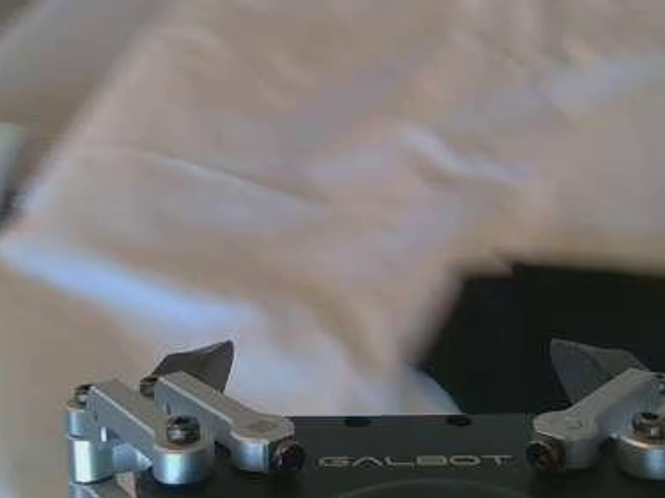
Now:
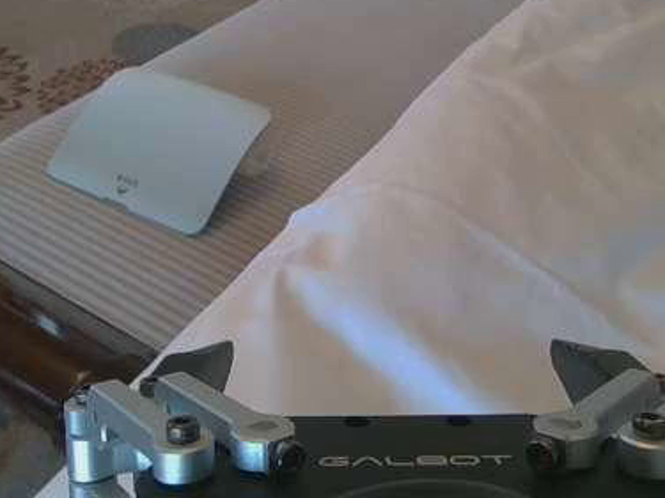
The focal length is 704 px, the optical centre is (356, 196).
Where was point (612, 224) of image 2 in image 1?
[291, 118]
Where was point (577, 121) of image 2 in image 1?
[257, 43]
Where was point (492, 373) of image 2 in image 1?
[187, 266]
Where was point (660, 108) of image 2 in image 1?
[339, 12]
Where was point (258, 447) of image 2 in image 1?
moved
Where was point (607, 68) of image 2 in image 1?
out of view
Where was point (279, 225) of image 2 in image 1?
hidden
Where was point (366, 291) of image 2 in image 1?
[65, 238]
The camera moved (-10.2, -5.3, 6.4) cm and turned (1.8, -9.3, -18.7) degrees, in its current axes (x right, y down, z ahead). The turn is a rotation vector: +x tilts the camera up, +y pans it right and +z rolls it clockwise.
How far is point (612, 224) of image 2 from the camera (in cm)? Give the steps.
In image 1: (291, 118)
Lens distortion: small
With the camera's turn undone = (291, 118) rotated by (-1.8, 9.3, 18.7) degrees = (428, 142)
Shift in x = 428 − 612 = -184 px
Pixels from centre = 428 − 356 = 72 px
Depth = (focal length × move right − pixels from centre × move ahead) / shift = (704 × (-10.2) − 72 × 6.4) / (-184) = (-7180.8 − 460.8) / (-184) = -7641.6 / (-184) = 41.5 cm
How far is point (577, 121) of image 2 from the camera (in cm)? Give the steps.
In image 1: (257, 43)
Lens distortion: small
With the camera's turn undone = (257, 43) rotated by (-1.8, 9.3, 18.7) degrees = (420, 61)
Shift in x = 420 − 577 = -157 px
Pixels from centre = 420 − 356 = 64 px
Depth = (focal length × move right − pixels from centre × move ahead) / shift = (704 × (-10.2) − 64 × 6.4) / (-157) = (-7180.8 − 409.6) / (-157) = -7590.4 / (-157) = 48.3 cm
